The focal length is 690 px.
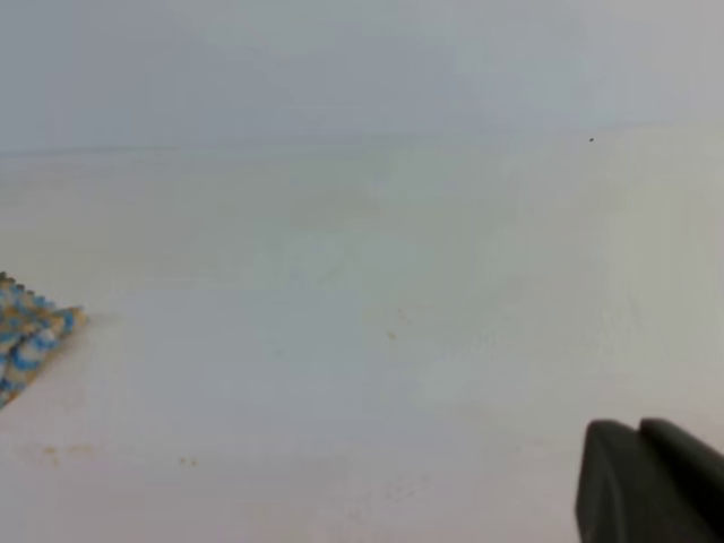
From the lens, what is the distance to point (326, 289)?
1.428 feet

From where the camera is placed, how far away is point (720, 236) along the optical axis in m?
0.475

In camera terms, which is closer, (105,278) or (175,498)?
(175,498)

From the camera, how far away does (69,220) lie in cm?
51.0

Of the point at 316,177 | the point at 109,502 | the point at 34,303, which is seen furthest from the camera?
the point at 316,177

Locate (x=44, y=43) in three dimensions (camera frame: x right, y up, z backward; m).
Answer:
(-0.237, 0.193, -0.540)

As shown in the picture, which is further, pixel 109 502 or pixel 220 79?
pixel 220 79

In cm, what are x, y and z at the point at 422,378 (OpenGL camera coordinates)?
(3.9, -4.7, -37.2)

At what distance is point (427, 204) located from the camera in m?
0.515

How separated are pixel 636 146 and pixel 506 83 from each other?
121 millimetres

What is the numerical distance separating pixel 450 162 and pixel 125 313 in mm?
288

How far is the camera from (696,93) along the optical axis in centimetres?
60.3

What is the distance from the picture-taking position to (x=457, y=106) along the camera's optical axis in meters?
0.594

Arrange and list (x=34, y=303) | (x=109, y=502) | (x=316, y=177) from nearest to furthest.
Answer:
1. (x=109, y=502)
2. (x=34, y=303)
3. (x=316, y=177)

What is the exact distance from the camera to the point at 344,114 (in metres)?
0.591

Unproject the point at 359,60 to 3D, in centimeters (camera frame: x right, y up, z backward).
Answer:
(0.8, 18.9, -56.5)

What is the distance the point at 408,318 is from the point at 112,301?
18.5cm

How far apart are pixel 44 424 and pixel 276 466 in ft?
0.400

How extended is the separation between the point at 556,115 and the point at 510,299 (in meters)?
0.253

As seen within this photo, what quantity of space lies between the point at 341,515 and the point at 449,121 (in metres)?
0.394

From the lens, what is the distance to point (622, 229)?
483 mm

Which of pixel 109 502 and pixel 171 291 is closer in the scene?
pixel 109 502

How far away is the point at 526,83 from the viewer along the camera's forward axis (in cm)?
58.6
